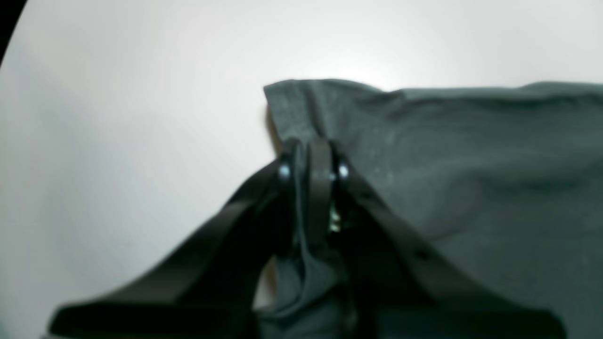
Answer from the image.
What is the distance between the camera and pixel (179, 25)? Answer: The depth is 16.6 centimetres.
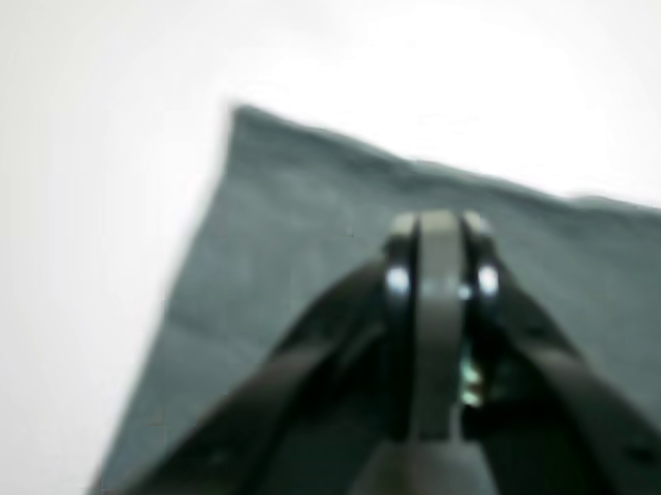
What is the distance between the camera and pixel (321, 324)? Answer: The depth is 8.9 centimetres.
